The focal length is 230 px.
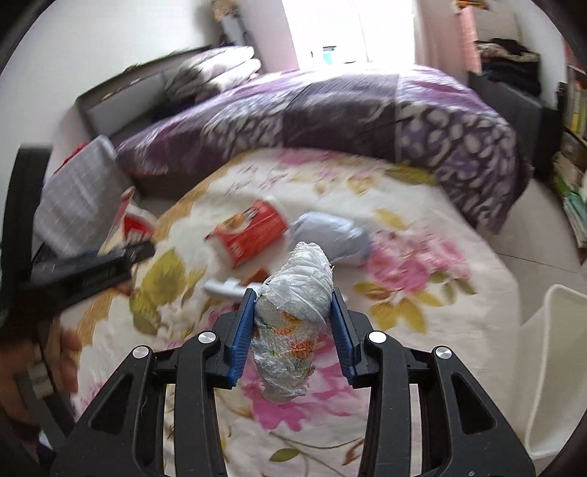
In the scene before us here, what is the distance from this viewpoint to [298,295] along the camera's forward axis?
0.339 feet

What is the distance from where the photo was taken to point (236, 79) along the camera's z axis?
1.374m

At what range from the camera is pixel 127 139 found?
112.0cm

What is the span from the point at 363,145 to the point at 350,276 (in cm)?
30.4

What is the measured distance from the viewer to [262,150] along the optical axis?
0.521 m

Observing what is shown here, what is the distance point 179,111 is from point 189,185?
2.949 feet

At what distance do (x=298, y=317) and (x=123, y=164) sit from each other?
1370 mm

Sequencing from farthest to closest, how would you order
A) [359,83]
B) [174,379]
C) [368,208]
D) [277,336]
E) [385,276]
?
1. [359,83]
2. [368,208]
3. [385,276]
4. [277,336]
5. [174,379]

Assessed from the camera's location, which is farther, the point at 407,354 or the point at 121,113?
the point at 121,113

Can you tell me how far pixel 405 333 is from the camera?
18.1 cm

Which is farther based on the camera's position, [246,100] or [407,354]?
[246,100]

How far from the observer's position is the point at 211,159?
64.4 cm

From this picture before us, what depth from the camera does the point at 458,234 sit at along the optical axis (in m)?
0.252

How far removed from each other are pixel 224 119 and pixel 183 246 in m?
0.425

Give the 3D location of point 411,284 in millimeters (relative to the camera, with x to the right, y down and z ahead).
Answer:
(124, 47, 213)

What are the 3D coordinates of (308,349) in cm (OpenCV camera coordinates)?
(0.7, 5.0, 9.6)

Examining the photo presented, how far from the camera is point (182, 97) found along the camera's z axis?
1346mm
